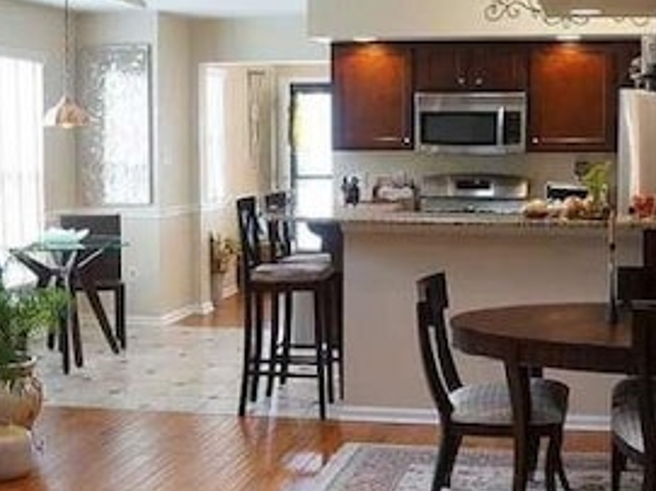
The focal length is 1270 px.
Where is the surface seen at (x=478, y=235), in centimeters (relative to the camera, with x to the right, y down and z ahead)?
(69, -4, 586)

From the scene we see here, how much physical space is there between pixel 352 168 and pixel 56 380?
2516 millimetres

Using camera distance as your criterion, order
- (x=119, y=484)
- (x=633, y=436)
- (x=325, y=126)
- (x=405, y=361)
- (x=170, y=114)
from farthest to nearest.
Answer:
(x=325, y=126) → (x=170, y=114) → (x=405, y=361) → (x=119, y=484) → (x=633, y=436)

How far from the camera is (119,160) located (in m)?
9.45

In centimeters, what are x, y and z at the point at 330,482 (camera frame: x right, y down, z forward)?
(1, 92, 493)

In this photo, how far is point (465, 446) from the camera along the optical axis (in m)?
5.46

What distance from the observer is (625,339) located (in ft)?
13.1

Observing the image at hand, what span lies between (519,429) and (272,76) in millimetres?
7987

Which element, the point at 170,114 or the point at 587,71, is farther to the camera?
the point at 170,114

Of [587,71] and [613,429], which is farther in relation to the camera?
[587,71]

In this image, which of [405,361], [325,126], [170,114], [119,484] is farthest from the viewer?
[325,126]

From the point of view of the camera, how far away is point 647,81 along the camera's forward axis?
4.40m

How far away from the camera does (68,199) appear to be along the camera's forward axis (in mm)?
9375

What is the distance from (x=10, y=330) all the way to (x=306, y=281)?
1486mm

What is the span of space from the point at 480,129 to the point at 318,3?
52.0 inches

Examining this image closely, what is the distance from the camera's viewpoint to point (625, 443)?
4035mm

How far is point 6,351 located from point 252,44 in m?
5.02

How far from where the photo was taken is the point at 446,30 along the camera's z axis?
8.01 meters

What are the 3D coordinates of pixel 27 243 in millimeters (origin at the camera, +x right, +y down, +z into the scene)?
(-2006, -16, 8644)

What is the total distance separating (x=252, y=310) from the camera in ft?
21.6

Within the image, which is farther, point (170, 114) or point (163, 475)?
point (170, 114)

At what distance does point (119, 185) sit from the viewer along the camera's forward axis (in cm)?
949

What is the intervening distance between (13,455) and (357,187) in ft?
13.0
